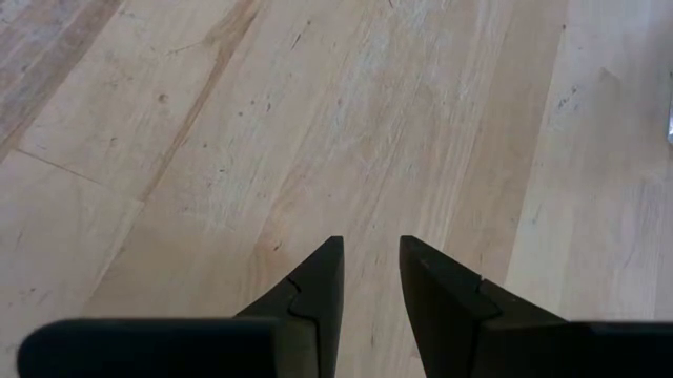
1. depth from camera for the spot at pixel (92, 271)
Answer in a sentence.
The camera sees the spot at pixel (92, 271) at a depth of 4.9 in.
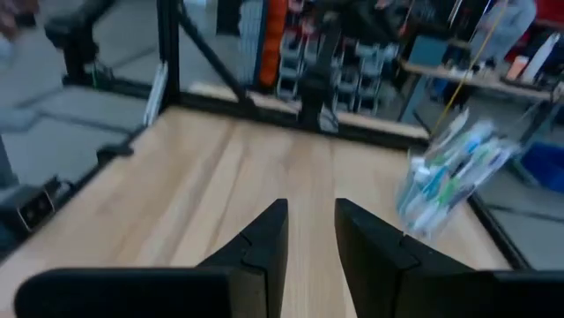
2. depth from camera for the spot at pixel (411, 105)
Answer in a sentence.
The camera sees the spot at pixel (411, 105) at a depth of 100.0 in.
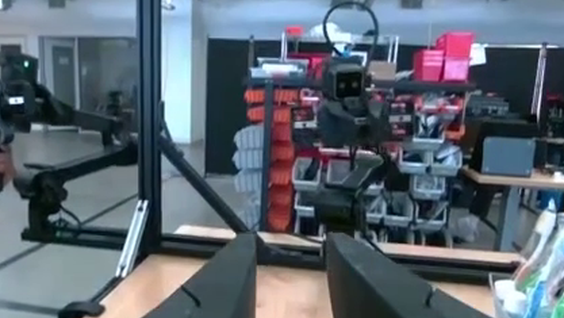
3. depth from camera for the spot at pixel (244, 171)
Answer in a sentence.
The camera sees the spot at pixel (244, 171) at a depth of 120.3 in.
